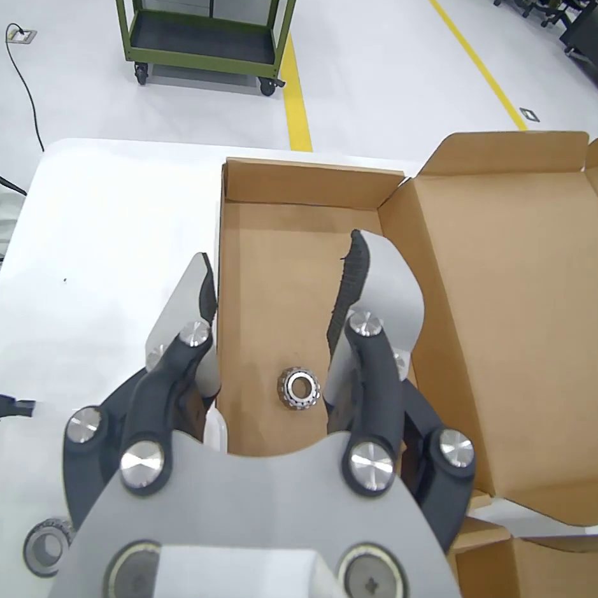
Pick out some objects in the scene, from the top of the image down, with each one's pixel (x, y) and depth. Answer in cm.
1. metal roller bearing: [299, 388], 28.5 cm
2. metal roller bearing: [45, 546], 20.5 cm

